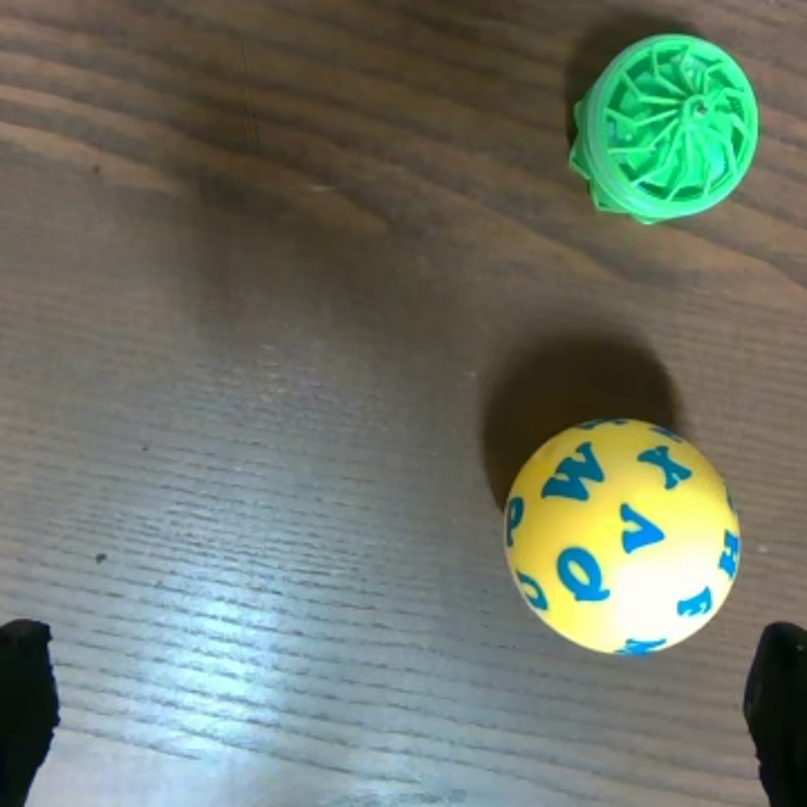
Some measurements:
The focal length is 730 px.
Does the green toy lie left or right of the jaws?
right
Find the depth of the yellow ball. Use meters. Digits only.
0.182
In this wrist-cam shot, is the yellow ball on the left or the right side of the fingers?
right
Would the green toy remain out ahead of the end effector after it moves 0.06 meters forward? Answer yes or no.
yes
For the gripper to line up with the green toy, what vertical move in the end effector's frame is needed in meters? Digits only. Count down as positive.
-0.056
